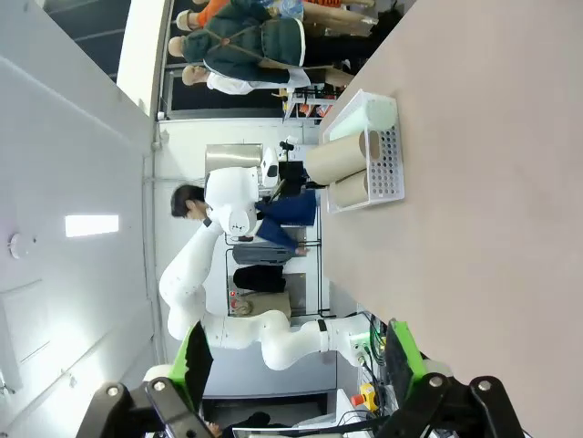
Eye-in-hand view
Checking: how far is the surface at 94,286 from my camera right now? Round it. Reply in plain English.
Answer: The surface at 94,286 has a depth from the camera of 2.6 m.
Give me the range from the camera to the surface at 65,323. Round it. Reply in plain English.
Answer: The range from the camera to the surface at 65,323 is 2.0 m.
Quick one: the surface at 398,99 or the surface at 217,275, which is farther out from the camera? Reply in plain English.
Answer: Of the two, the surface at 217,275 and the surface at 398,99, the farther is the surface at 217,275.
